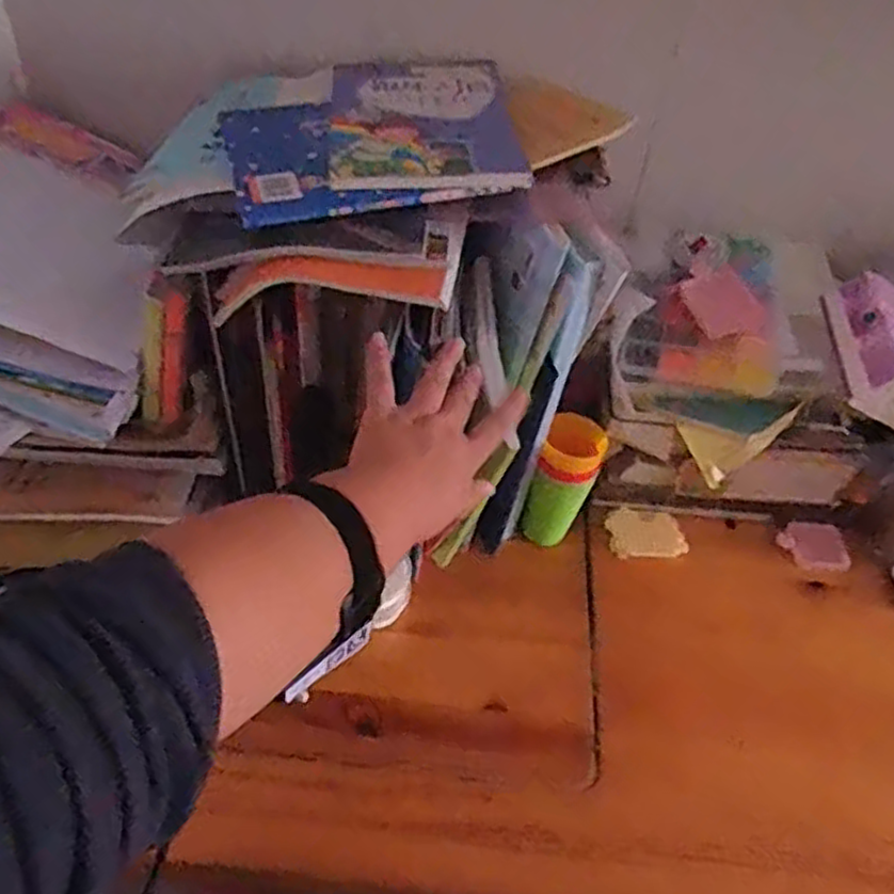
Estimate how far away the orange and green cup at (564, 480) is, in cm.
72.2
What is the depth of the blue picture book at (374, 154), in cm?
61.3
